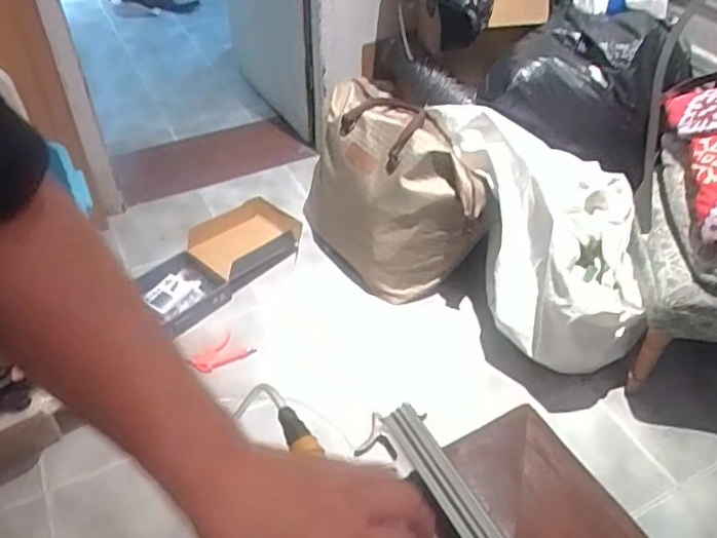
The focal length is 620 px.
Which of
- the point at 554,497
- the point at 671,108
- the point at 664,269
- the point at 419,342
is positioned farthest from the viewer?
the point at 419,342

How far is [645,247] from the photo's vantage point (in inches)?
54.36

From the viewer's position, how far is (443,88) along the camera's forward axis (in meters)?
1.630

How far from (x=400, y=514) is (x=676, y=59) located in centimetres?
143.3

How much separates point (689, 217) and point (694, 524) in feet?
2.064

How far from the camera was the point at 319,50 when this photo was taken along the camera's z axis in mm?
1960

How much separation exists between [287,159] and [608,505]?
184.1 centimetres

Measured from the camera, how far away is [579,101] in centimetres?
143.7

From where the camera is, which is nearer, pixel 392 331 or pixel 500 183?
pixel 500 183

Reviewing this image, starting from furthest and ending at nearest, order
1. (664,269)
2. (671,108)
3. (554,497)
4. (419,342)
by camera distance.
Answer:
(419,342) → (671,108) → (664,269) → (554,497)

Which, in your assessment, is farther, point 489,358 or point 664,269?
point 489,358

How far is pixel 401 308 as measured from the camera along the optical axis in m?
1.673

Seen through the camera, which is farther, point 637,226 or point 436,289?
point 436,289

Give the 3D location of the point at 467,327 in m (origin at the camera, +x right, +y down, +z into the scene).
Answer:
(0.281, 0.149, 1.598)

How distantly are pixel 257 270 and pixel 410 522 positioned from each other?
4.289 ft

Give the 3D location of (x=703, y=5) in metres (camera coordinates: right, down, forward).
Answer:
(0.759, -0.580, 1.372)

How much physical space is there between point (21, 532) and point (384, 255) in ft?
3.364

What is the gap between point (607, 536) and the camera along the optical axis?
493mm

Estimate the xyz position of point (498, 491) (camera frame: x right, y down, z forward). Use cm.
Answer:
(11.8, 18.8, 52.6)

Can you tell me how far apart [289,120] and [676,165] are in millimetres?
1351

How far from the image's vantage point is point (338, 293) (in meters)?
1.745

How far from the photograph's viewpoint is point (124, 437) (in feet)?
1.146

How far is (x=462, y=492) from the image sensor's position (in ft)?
1.630
